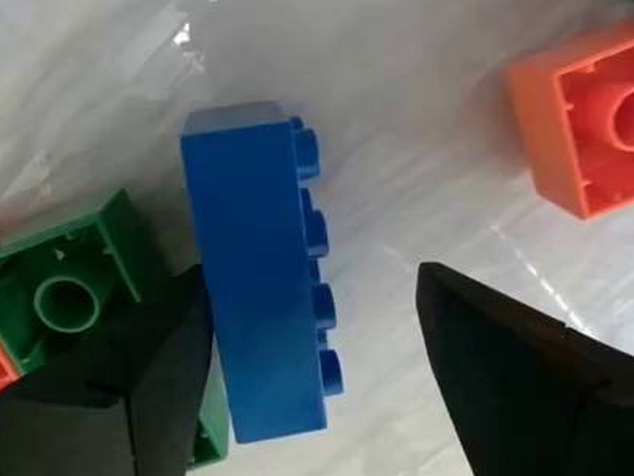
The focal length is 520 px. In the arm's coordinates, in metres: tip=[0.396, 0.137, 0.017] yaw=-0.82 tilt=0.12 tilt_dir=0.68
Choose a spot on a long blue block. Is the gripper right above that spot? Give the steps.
Long blue block: pixel (260, 279)
Where the gripper would land: (329, 289)
Gap right in the picture ≈ -0.014 m
Gap up in the picture ≈ 0.008 m
Picture right, in the arm's axes = (cos(yaw), sin(yaw)) = (cos(-0.82), sin(-0.82)) = (0.682, -0.731)
Picture up, in the arm's axes = (-sin(yaw), cos(yaw)) = (0.731, 0.682)
Move = gap right × picture right + gap up × picture up = -0.014 × (0.682, -0.731) + 0.008 × (0.731, 0.682) = (-0.004, 0.016) m
New position = tip + move = (0.396, 0.137) + (-0.004, 0.016) = (0.392, 0.153) m
Distance to move = √((-0.004)² + 0.016²) = 0.016 m
Lined up (within 0.02 m)? 0.016 < 0.02, so yes
